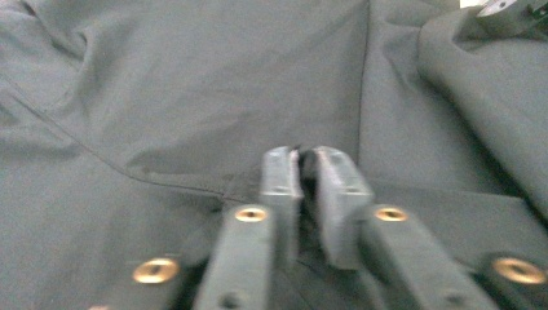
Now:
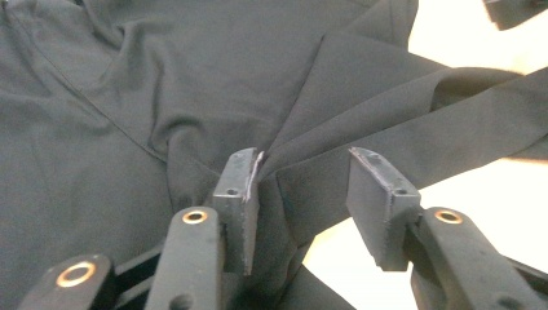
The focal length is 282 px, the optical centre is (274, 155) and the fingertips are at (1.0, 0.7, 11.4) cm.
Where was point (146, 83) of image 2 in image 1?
[116, 96]
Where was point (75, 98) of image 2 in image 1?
[39, 120]
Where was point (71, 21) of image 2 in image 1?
[27, 34]
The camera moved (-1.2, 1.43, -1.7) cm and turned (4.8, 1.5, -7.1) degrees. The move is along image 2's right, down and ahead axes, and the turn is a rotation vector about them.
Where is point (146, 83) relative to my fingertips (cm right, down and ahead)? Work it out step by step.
Match in image 1: (116, 96)
Lens distortion: small
Corrected for the turn = (116, 96) rotated by (-4.8, -1.5, 7.1) degrees = (116, 100)
Parallax in x = 116 - 146 = -30 px
Pixels from centre = 116 - 274 = -158 px
Depth = (focal length * move right - pixels from centre * move ahead) / parallax = (282 * (-1.2) - (-158) * (-1.7)) / (-30) = (-338.4 - 268.6) / (-30) = -607 / (-30) = 20.2 cm
Right of the camera = (x - centre x) * depth / focal length = (146 - 274) * 20.2 / 282 = -9.2 cm
Down from the camera = (y - centre y) * depth / focal length = (83 - 155) * 20.2 / 282 = -5.2 cm
Offset = (right, down, depth) - fingertips = (-9.2, -5.2, 20.2) - (1.0, 0.7, 11.4) = (-10.2, -5.9, 8.8) cm
Would closing now pinch that exact spot? no
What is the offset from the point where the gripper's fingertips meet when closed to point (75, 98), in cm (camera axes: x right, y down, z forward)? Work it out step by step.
Match in image 1: (39, 120)
Lens distortion: small
Corrected for the turn = (39, 120) rotated by (-4.8, -1.5, 7.1) degrees = (34, 114)
Parallax in x = 34 - 75 = -41 px
Pixels from centre = 34 - 274 = -240 px
Depth = (focal length * move right - pixels from centre * move ahead) / parallax = (282 * (-1.2) - (-240) * (-1.7)) / (-41) = (-338.4 - 408) / (-41) = -746.4 / (-41) = 18.2 cm
Right of the camera ≈ -13.0 cm
Down from the camera ≈ -3.7 cm
Offset = (right, down, depth) - fingertips = (-13.0, -3.7, 18.2) - (1.0, 0.7, 11.4) = (-14.0, -4.4, 6.8) cm
Would closing now pinch that exact spot? no
